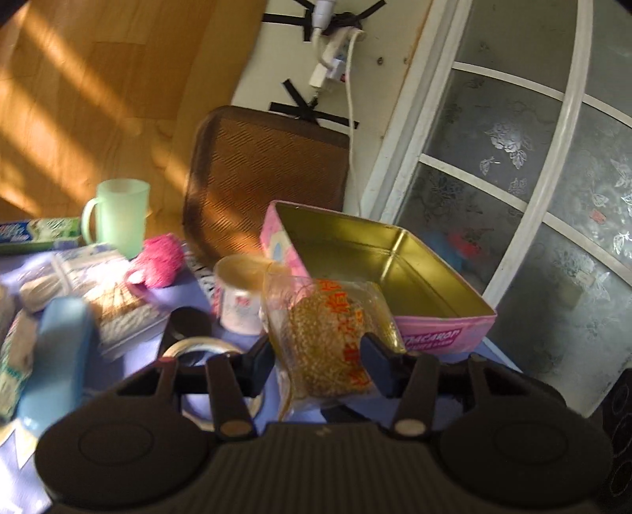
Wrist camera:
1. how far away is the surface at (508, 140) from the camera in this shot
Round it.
Around 50 centimetres.
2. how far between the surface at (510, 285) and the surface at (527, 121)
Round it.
Around 36 centimetres.
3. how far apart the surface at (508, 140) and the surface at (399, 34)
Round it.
Around 37 centimetres.
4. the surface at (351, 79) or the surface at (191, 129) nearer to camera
The surface at (191, 129).
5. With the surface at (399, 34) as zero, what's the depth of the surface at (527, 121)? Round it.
Around -7 centimetres.
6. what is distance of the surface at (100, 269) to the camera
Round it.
Around 26 centimetres.
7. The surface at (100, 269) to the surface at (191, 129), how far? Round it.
Around 28 centimetres.
